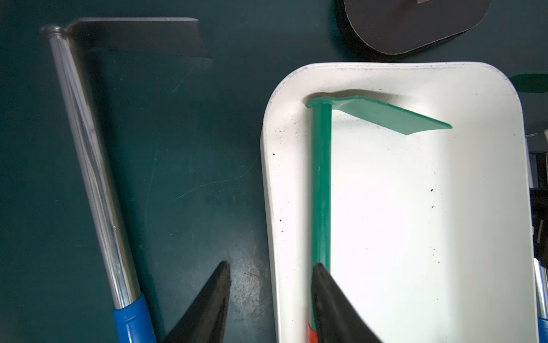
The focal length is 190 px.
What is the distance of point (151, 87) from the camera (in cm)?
20.2

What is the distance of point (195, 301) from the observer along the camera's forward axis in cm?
6.9

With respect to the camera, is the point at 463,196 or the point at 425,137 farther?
the point at 425,137

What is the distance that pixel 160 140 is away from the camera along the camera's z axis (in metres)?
0.203

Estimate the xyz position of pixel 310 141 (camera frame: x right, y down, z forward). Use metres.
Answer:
(0.043, -0.025, 0.209)

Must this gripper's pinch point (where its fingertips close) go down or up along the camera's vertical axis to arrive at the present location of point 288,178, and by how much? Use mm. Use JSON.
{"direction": "up", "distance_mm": 37}

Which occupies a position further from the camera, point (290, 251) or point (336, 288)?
point (290, 251)

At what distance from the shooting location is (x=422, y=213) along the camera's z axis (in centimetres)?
24.5

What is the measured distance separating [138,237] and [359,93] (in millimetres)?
278

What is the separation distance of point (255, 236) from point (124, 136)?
16.9 cm

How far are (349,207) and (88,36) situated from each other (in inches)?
12.39

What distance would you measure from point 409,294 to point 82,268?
14.60 inches

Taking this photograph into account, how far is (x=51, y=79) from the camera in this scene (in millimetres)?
189

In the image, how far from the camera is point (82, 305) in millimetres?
189

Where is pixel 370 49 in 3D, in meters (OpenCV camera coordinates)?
(0.117, -0.128, 0.225)

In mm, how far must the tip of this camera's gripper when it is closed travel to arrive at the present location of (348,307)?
39

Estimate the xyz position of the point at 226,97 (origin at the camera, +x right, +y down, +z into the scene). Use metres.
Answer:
(-0.050, -0.071, 0.214)

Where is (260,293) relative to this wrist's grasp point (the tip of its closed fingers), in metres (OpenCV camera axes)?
(-0.012, 0.084, 0.121)

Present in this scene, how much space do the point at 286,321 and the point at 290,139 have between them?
0.193 m

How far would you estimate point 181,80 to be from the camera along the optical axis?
0.678 feet

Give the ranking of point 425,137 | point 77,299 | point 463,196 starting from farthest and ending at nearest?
1. point 425,137
2. point 463,196
3. point 77,299

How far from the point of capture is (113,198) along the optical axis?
17.9cm

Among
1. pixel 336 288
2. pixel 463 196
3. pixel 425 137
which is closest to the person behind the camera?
pixel 336 288

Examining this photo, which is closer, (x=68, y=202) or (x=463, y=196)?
(x=68, y=202)

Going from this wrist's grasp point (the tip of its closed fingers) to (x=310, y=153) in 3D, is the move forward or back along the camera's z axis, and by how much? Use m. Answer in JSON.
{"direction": "forward", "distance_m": 0.114}

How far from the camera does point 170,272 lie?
0.202m

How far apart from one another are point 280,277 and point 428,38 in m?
0.321
